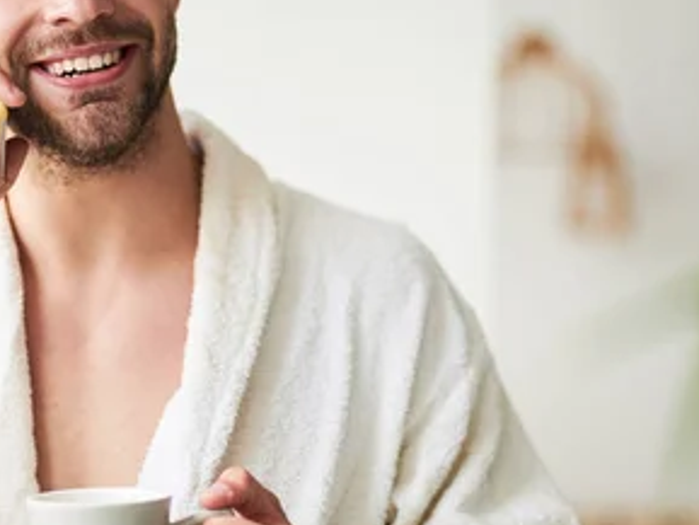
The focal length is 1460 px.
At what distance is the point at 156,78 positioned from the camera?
117 cm

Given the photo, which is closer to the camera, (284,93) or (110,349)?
(110,349)

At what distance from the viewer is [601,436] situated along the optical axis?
3.60m

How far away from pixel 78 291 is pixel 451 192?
0.92 meters

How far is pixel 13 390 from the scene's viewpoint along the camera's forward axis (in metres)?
1.11

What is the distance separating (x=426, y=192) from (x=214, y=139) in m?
0.81

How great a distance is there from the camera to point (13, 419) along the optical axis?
110 cm

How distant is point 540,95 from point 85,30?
2558mm

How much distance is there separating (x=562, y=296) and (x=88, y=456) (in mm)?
2561

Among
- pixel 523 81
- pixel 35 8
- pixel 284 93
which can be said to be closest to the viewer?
pixel 35 8

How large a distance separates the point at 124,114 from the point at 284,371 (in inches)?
9.6

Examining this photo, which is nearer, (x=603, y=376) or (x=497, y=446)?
(x=497, y=446)

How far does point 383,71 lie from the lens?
200 cm

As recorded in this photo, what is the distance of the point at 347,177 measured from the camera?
2004mm

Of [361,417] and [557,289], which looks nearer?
[361,417]

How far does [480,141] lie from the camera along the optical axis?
6.65 feet

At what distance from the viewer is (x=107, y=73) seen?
45.1 inches

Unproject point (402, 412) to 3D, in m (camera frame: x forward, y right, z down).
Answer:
(1.18, 0.04, 0.12)

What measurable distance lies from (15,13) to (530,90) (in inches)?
101

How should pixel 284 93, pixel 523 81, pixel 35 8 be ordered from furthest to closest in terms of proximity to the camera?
pixel 523 81 > pixel 284 93 > pixel 35 8

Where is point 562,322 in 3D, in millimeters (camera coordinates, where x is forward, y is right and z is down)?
(3607, 516, 147)

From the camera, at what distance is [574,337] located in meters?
3.79

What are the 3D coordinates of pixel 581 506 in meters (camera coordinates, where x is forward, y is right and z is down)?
(3.54, 0.55, 0.58)
